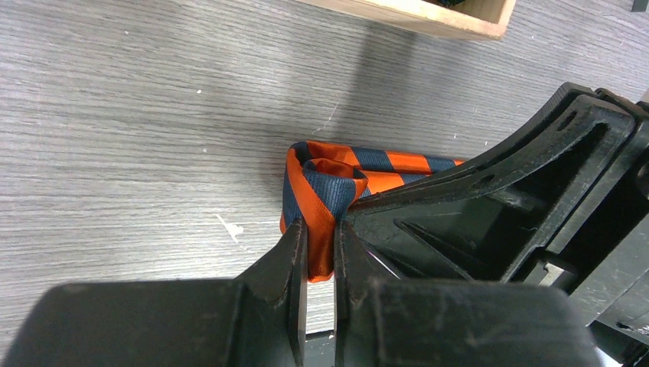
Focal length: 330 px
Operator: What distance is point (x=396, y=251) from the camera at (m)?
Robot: 0.160 meters from the camera.
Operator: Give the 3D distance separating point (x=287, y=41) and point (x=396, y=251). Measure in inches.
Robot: Roughly 4.7 inches.
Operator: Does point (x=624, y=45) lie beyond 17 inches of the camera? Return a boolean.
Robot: False
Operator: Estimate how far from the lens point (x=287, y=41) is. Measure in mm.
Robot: It's 167 millimeters away.
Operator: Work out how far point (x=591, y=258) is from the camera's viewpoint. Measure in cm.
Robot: Estimated at 10.4 centimeters.
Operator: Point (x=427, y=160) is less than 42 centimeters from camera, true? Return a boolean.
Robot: True
